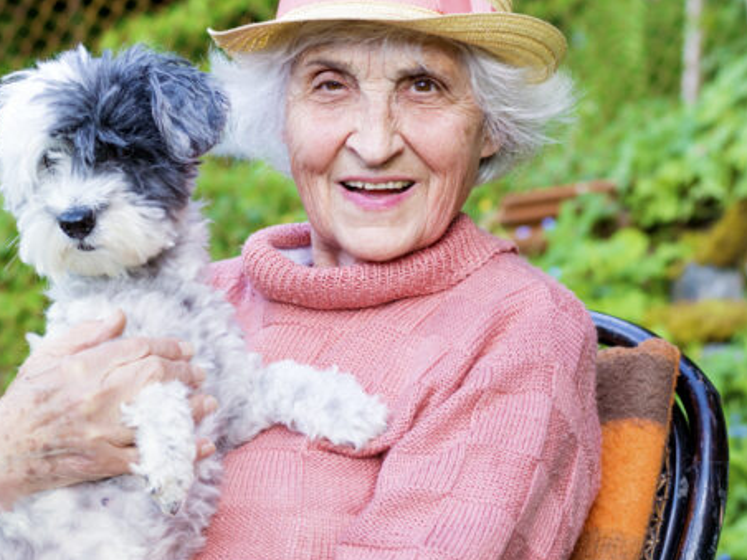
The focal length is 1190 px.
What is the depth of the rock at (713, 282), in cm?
505.1
